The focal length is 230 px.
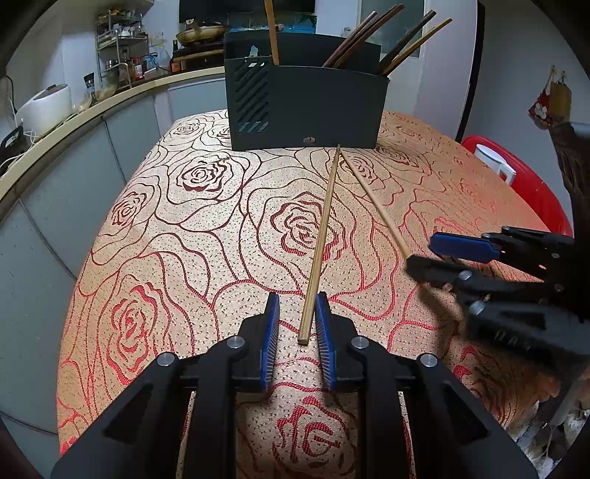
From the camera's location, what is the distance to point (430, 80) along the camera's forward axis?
65.8 centimetres

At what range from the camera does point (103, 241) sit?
0.532 ft

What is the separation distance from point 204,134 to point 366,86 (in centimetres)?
27.0

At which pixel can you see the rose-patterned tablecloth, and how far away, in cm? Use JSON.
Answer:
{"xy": [166, 240], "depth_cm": 16.6}

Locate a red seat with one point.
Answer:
(523, 184)

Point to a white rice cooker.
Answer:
[44, 107]

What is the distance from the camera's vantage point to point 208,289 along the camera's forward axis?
0.451 ft

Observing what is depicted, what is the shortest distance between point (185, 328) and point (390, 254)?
0.150 meters

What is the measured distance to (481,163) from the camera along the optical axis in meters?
0.348

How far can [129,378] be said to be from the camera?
0.089m

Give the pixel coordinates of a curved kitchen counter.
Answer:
(110, 107)

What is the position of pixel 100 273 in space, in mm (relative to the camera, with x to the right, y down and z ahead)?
(-162, 24, 137)

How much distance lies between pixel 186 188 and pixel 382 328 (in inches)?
8.71

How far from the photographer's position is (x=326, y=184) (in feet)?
0.739

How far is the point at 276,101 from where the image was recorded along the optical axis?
238 mm

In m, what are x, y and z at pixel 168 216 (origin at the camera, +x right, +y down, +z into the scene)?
(-0.117, -0.027, 0.187)

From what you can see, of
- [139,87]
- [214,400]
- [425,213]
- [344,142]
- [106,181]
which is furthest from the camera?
[139,87]

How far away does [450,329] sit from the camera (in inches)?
4.65

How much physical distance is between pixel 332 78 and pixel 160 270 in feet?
0.902

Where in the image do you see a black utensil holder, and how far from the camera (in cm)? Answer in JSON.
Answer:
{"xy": [305, 107], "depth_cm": 24.8}

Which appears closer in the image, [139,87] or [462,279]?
[462,279]

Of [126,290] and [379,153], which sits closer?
[126,290]
